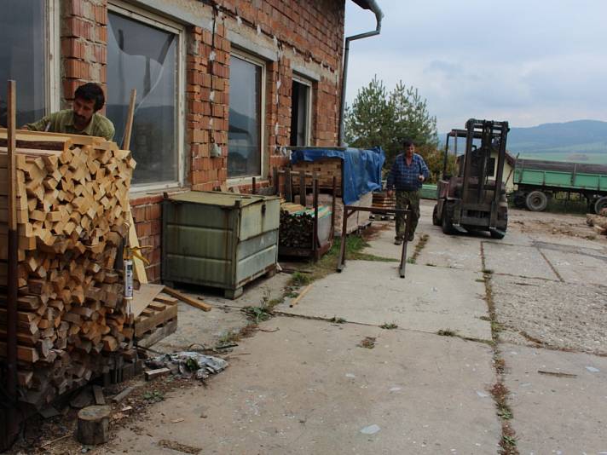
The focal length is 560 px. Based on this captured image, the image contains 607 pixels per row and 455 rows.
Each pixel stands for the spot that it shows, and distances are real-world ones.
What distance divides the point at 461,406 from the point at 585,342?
2.28 metres

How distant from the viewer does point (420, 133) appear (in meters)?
27.5

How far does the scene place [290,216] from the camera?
314 inches

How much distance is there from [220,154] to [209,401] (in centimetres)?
431

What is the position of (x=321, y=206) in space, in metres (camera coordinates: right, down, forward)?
(0.30, -0.34, 9.03)

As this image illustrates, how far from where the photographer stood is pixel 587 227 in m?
16.5

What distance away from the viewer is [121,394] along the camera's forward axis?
3.60 meters

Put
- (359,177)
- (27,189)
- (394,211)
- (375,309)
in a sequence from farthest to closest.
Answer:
(359,177), (394,211), (375,309), (27,189)

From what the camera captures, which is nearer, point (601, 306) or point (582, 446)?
point (582, 446)

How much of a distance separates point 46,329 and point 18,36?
280cm

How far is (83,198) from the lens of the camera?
3075 millimetres

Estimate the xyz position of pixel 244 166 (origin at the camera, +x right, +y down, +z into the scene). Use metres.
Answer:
(-0.92, -0.95, 8.65)

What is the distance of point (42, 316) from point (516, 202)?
20.9m

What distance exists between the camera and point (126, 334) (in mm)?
3591

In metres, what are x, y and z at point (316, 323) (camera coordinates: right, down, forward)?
(0.13, 0.95, 5.50)

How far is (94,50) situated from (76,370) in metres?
3.09

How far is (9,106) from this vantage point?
270cm

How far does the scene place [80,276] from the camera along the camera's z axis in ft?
10.3

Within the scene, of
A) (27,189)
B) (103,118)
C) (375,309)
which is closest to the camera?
(27,189)

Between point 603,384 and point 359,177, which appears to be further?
point 359,177

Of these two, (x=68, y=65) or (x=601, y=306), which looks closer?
(x=68, y=65)

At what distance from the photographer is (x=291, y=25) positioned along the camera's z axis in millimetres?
9624

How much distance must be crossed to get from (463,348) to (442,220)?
901 centimetres
